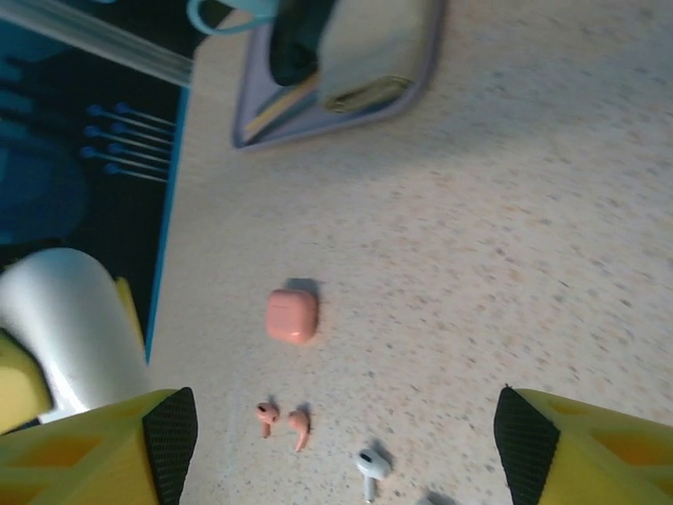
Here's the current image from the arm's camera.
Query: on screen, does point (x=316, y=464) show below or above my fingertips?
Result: Point (x=316, y=464) appears below the fingertips in the picture.
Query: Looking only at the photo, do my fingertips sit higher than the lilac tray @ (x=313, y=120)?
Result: No.
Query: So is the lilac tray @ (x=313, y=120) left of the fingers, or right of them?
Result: I'd say left.
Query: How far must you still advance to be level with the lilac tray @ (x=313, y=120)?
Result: 33.1cm.
